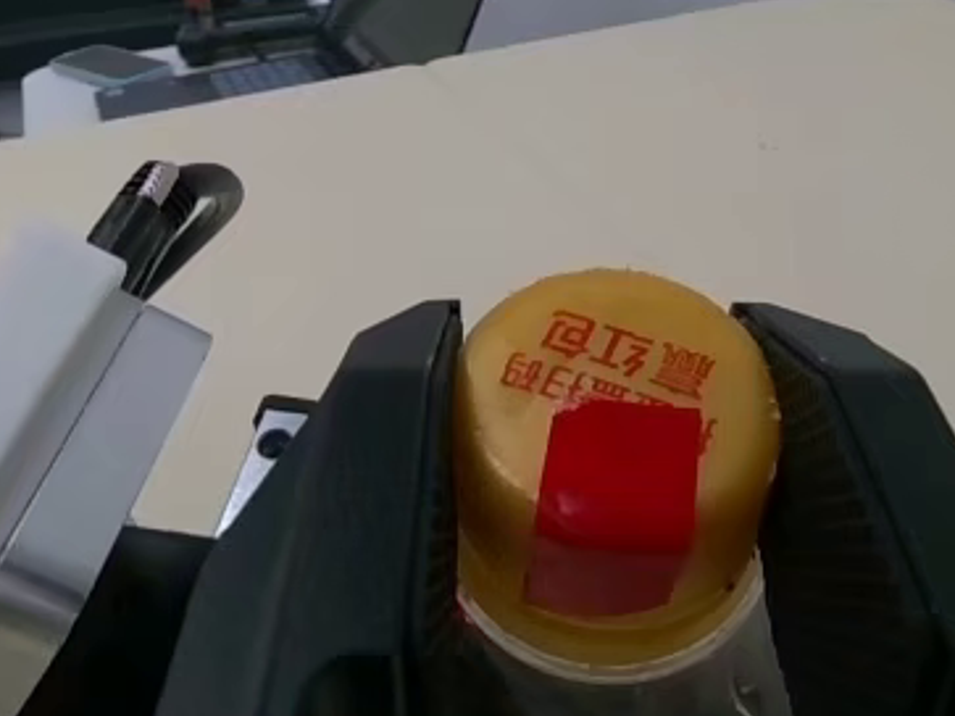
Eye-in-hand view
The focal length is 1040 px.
the red label at pixel [619, 483] length estimate ... 1.7 centimetres
true width of the red label at pixel [619, 483] ... 1.1 centimetres
